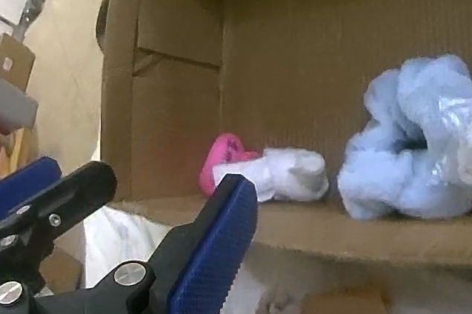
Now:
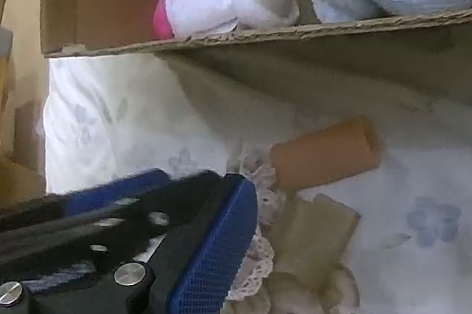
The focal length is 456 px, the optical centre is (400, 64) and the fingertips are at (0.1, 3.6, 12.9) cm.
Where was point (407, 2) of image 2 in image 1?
[418, 210]
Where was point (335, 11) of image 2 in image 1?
[360, 208]
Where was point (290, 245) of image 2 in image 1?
out of view
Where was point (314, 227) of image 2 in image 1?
out of view
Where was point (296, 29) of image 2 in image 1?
[331, 236]
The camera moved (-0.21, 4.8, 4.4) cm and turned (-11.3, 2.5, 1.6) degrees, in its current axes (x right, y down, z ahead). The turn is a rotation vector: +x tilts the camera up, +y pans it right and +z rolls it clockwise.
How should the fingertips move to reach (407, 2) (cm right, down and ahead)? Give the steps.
Same point in image 1: (418, 210)
Lens distortion: small
Corrected for the turn = (418, 210) rotated by (11.3, -2.5, -1.6) degrees = (400, 115)
Disparity in y = 115 - 2 = 113 px
Pixels from centre = 115 - 64 = 51 px
Depth = (focal length · move down - pixels from centre · move ahead) / disparity = (456 · 4.8 - 51 · 4.4) / 113 = (2188.8 - 224.4) / 113 = 1964.4 / 113 = 17.4 cm
Right of the camera = (x - centre x) · depth / focal length = (407 - 400) · 17.4 / 456 = 0.3 cm
Down from the camera = (y - centre y) · depth / focal length = (2 - 64) · 17.4 / 456 = -2.4 cm
From the fingertips = (right, down, depth) - fingertips = (0.3, -2.4, 17.4) - (0.1, 3.6, 12.9) = (0.2, -6.0, 4.5) cm
Would the fingertips close on that exact spot? no
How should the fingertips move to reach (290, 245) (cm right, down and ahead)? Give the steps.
Same point in image 1: out of view, so can't triangulate
Depth ≈ 18.9 cm
Right of the camera ≈ -4.9 cm
Down from the camera ≈ 8.1 cm
From the fingertips = (right, down, depth) - fingertips = (-4.9, 8.1, 18.9) - (0.1, 3.6, 12.9) = (-5.0, 4.5, 6.0) cm
Would the fingertips close on that exact spot? no
